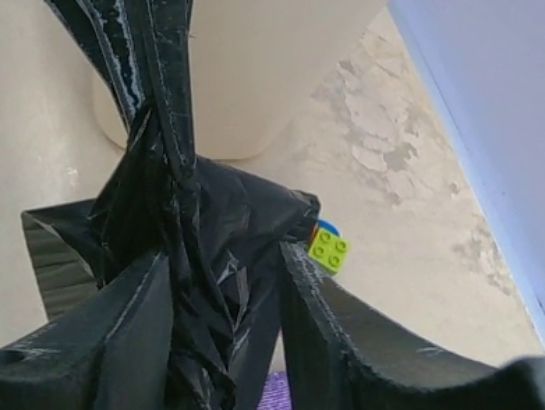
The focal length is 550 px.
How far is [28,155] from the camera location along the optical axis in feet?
1.56

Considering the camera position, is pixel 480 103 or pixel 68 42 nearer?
pixel 68 42

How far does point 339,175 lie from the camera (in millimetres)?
580

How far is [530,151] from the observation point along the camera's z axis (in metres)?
0.60

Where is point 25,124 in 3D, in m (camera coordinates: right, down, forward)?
(-0.227, -0.074, 0.485)

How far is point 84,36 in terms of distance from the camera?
0.14 meters

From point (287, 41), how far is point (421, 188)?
0.31 m

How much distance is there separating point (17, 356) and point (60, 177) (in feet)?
1.43

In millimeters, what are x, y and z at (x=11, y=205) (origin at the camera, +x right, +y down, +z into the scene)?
(-223, 1, 453)

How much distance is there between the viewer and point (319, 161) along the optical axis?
1.901 ft

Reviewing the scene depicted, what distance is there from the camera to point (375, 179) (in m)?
0.59

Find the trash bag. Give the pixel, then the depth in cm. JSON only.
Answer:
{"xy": [232, 205], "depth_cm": 16.8}

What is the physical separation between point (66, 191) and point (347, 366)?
44.7 centimetres

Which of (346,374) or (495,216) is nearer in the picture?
(346,374)

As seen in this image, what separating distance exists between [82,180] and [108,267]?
0.37 meters

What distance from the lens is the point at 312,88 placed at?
0.44 meters

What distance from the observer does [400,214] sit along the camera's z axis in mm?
587

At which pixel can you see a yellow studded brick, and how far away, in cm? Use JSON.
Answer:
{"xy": [328, 248], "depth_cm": 49.7}

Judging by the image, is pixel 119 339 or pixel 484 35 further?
pixel 484 35
